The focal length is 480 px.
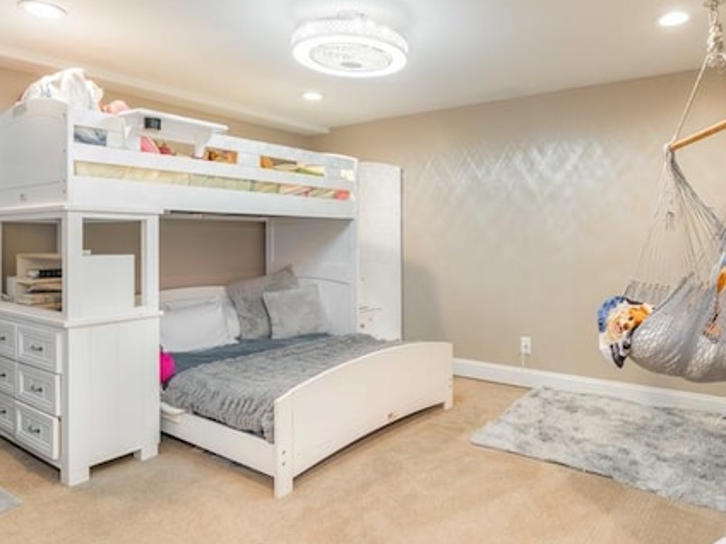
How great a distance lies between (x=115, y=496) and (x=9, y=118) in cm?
209

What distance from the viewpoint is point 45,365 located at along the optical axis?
265 centimetres

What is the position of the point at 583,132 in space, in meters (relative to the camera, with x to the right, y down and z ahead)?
(1.66, -1.05, 3.37)

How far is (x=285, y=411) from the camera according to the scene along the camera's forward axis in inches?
90.7

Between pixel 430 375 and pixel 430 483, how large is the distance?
90 centimetres

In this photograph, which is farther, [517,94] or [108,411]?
[517,94]

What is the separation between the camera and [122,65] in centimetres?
335

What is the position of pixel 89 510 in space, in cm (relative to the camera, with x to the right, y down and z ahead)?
(-113, 101, 233)

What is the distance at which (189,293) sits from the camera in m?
3.99

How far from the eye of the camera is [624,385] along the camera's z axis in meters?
3.29

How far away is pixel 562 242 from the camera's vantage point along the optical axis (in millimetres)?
3532

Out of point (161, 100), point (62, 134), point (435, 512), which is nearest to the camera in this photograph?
point (435, 512)

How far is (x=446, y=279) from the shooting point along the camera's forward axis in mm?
4234

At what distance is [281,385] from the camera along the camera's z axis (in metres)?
2.57

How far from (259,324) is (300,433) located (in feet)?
5.35

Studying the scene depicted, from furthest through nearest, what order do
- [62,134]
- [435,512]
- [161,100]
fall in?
[161,100] > [62,134] > [435,512]

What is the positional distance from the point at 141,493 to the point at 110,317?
85 centimetres

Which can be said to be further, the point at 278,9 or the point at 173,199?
the point at 173,199

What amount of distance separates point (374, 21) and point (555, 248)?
2.16 m

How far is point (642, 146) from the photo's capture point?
3087 mm

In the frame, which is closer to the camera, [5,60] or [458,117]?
[5,60]

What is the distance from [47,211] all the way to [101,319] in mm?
591

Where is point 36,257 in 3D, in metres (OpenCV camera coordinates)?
(-1.90, -0.10, 3.20)
